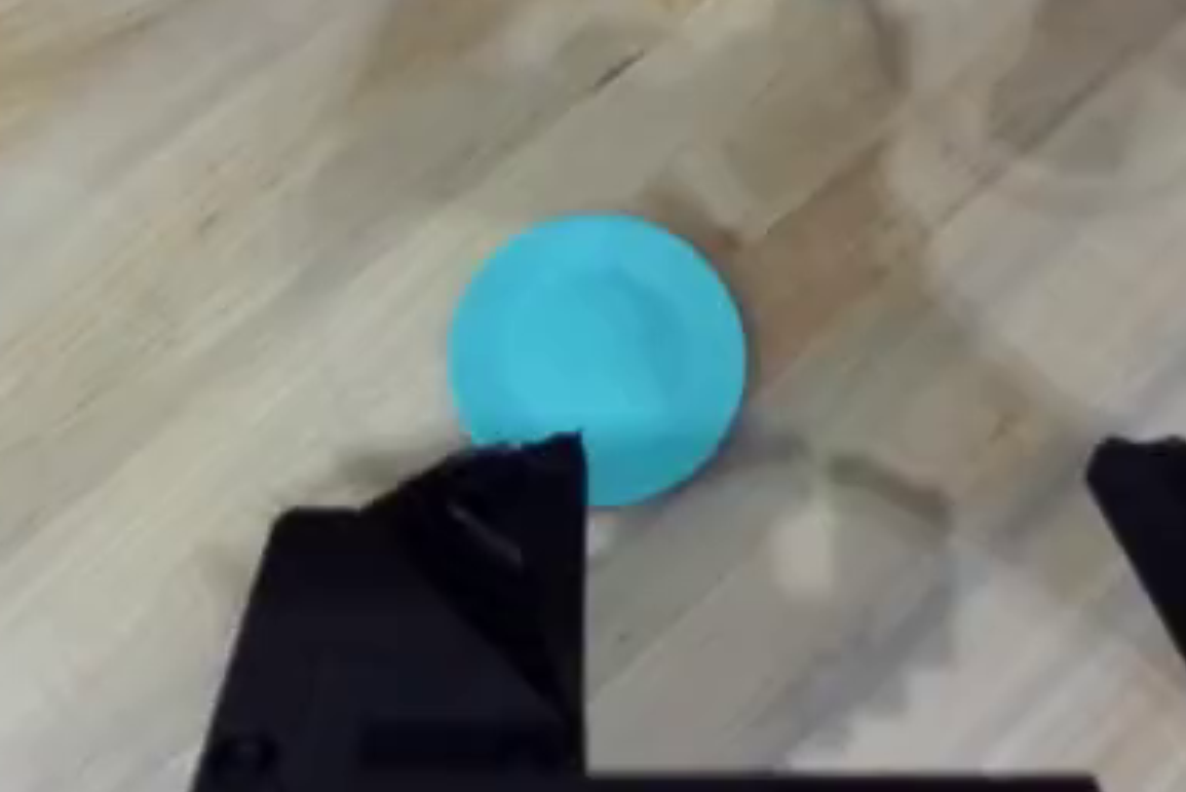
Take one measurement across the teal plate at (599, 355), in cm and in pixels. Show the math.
Physical size: about 11.6 cm
Edge pixels: (470, 282), (734, 421)
Size in pixels = sqrt((734 - 470)^2 + (421 - 282)^2) = 298 px
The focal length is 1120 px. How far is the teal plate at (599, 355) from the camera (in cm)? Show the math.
Distance from the camera = focal length * physical size / size in pixels = 1120 * 11.6 / 298 = 43.6 cm
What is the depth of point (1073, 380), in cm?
44.7
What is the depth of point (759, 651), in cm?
42.5
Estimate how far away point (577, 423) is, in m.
0.431
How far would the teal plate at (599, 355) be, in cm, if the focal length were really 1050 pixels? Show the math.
Distance from the camera = focal length * physical size / size in pixels = 1050 * 11.6 / 298 = 40.9 cm
